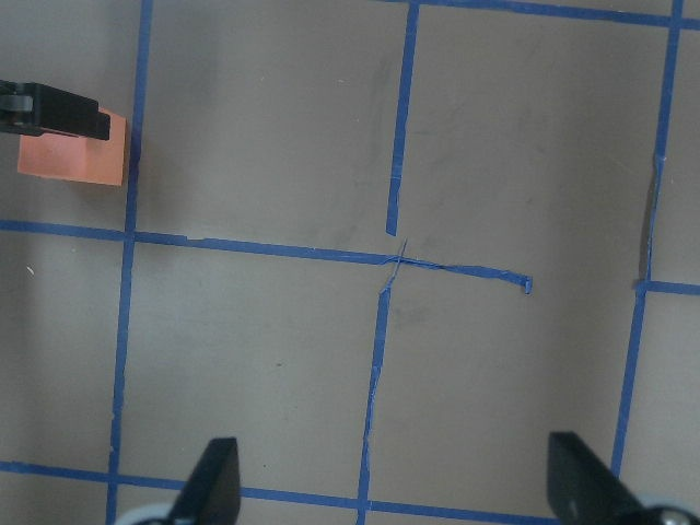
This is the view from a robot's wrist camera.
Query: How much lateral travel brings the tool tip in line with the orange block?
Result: Approximately 10.2 inches to the left.
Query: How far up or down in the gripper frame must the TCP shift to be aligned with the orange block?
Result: A correction of 4.7 inches up.
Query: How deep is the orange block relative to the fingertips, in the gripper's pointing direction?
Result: Still 10.3 inches.
